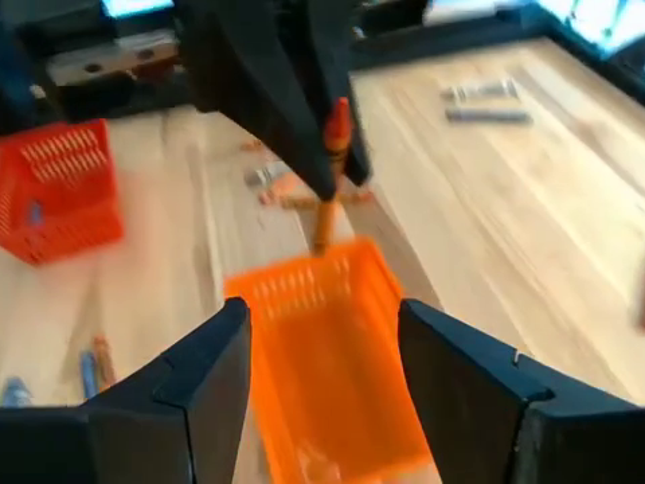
The gap from the gripper tips to the blue crayon at (86, 358) is around 29 centimetres.
Lining my fingers up with the red basket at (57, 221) takes a sideways move of 21 centimetres to the left.
The axial distance from the jaws to the red basket is 25 centimetres.
